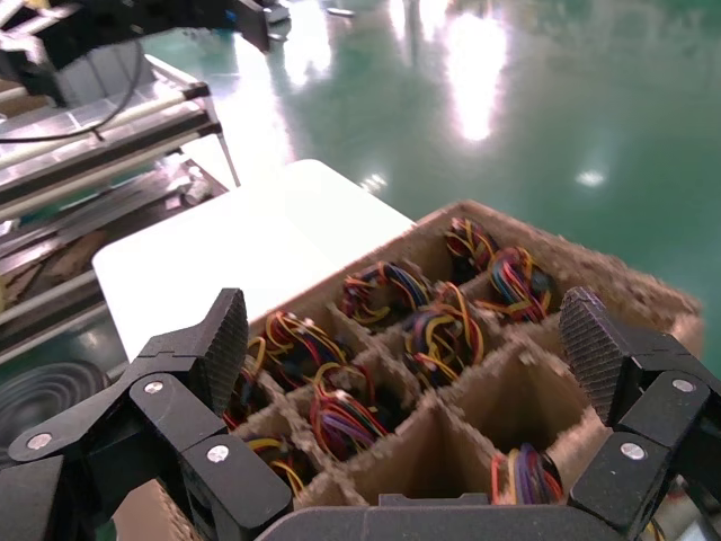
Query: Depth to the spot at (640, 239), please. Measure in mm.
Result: about 1767mm
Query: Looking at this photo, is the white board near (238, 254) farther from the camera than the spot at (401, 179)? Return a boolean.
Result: false
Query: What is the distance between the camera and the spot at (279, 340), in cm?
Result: about 44.2cm
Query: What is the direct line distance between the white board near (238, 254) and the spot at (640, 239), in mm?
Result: about 1485mm
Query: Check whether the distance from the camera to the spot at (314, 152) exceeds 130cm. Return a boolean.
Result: true
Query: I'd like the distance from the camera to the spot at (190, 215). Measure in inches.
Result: about 45.2in
